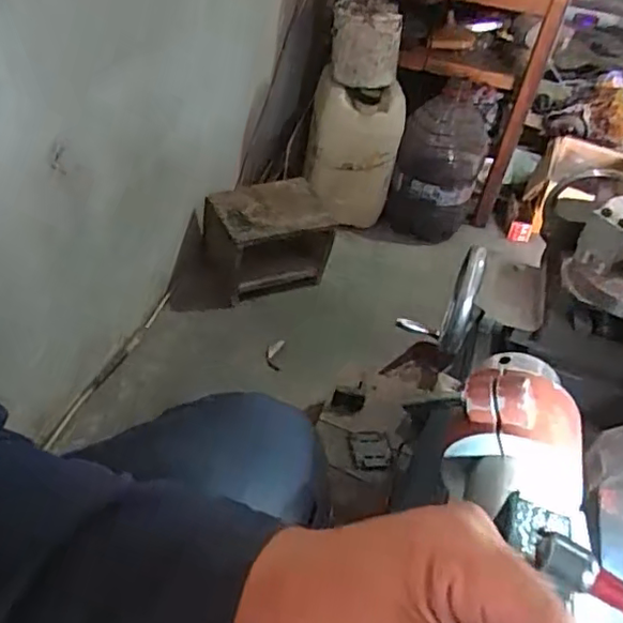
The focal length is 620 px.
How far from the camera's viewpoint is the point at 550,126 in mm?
2262

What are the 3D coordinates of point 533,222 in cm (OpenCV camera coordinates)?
(66.0, -27.2, 188.0)

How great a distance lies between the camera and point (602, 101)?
2.14 m

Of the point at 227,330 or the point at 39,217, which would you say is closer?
the point at 39,217

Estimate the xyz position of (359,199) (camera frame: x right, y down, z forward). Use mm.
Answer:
(138, -330, 1800)

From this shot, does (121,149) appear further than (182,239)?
No

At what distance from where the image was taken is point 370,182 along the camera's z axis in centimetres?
175.3

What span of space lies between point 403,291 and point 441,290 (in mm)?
112

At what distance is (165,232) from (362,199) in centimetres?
85.2

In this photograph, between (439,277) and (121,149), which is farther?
(439,277)

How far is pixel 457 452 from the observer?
406mm

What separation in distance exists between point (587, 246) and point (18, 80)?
65.8 cm

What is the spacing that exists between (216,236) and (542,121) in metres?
1.40

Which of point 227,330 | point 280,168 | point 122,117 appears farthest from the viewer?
point 280,168

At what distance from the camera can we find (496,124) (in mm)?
1868

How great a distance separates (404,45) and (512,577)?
1783mm

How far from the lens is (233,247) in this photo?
5.015ft

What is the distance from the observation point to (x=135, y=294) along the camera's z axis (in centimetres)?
112.8

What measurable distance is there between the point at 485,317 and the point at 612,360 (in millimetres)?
134

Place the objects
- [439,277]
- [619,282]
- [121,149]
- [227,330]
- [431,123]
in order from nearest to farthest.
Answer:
[619,282] < [121,149] < [227,330] < [431,123] < [439,277]

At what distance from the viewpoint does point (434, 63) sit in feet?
5.79

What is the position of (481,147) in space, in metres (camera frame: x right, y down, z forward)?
(0.507, -0.495, 1.849)

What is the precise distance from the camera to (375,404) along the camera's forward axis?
3.865 ft
